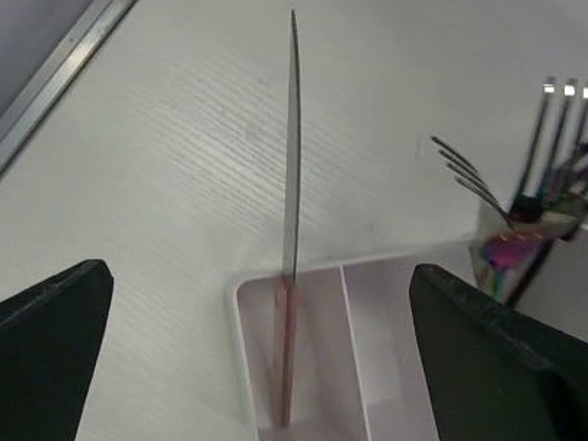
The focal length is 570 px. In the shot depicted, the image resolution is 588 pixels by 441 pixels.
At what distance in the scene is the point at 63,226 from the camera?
0.32 metres

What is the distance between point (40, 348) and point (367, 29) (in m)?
0.31

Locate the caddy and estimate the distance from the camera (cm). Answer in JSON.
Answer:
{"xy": [334, 354], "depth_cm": 27.3}

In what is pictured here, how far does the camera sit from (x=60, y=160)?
32.1 cm

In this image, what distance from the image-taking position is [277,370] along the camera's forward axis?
1.085 feet

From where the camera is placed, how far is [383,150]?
0.36m

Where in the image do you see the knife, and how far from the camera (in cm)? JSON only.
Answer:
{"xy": [290, 141], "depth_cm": 34.8}

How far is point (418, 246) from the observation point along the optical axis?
351 millimetres

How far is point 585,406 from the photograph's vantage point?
6.7 cm

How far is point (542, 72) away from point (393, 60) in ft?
0.35

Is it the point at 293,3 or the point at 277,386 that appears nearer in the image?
the point at 277,386

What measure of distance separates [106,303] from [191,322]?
0.18 metres

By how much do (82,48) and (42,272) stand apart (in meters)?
0.14

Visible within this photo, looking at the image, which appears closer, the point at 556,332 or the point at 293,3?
the point at 556,332

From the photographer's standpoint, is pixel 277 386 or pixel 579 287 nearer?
pixel 579 287

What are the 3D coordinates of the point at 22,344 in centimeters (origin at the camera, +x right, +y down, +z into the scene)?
(-4.9, 2.2, 10.1)

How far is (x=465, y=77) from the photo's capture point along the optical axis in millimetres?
374

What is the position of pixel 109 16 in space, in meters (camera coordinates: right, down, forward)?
(-0.112, -0.124, 0.339)

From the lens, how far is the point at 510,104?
378mm
